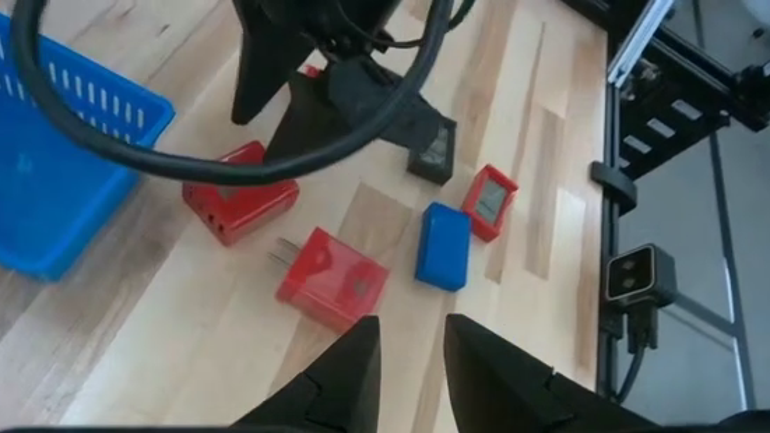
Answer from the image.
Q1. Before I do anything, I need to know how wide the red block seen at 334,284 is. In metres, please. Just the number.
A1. 0.057

